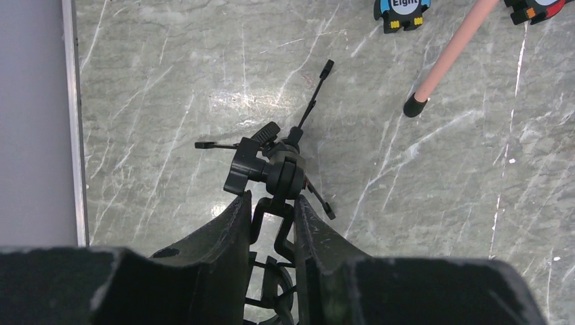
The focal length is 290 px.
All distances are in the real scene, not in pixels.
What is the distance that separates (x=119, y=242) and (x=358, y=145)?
0.318 m

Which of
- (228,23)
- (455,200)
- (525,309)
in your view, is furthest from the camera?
(455,200)

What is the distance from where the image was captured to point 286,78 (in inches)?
13.14

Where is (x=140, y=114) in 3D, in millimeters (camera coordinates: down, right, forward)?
(-58, -171, 340)

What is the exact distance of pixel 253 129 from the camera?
0.343 m

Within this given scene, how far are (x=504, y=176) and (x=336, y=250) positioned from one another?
1.211 feet

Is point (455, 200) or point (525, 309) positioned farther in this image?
point (455, 200)

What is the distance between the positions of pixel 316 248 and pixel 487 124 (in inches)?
13.89

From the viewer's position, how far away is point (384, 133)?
34.3 centimetres

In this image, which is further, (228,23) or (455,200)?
(455,200)

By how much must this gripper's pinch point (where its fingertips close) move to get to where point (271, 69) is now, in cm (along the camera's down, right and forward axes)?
(-12.5, -1.1, 18.3)

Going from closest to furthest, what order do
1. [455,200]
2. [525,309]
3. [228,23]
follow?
[525,309] < [228,23] < [455,200]

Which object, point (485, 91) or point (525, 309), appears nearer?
point (525, 309)

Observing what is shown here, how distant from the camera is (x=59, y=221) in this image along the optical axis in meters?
0.364

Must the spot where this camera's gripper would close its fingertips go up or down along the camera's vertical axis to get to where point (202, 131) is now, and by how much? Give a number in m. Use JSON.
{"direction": "up", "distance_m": 0.056}

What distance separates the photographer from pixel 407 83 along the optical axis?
13.14 inches

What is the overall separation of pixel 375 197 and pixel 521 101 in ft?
0.660

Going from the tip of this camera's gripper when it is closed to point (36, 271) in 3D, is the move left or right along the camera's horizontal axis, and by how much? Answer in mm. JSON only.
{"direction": "left", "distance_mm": 22}

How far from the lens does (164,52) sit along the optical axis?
0.330m

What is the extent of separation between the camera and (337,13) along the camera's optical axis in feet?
1.059

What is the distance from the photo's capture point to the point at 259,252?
0.366 metres

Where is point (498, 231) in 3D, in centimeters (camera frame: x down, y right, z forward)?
(8.4, 26.3, 36.0)

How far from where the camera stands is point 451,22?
1.063 feet

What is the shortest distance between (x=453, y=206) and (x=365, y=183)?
0.113 m

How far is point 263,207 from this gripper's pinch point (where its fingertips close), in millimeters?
25

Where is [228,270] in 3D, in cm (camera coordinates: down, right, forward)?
(2.9, -1.6, 7.9)

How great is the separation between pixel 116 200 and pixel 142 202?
0.102 ft
